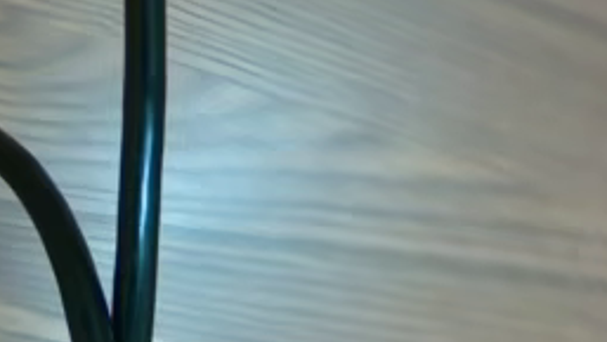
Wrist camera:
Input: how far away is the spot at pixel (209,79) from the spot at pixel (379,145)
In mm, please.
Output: Just about 88 mm.
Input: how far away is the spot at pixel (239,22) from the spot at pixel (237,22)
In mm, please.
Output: Just about 1 mm.
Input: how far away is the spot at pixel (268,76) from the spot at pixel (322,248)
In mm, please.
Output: Just about 84 mm.
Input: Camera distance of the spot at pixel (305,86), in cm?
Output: Close to 36.8 cm.
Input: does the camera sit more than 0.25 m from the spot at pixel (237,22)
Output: yep
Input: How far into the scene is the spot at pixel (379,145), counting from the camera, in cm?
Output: I'd say 38.0 cm.
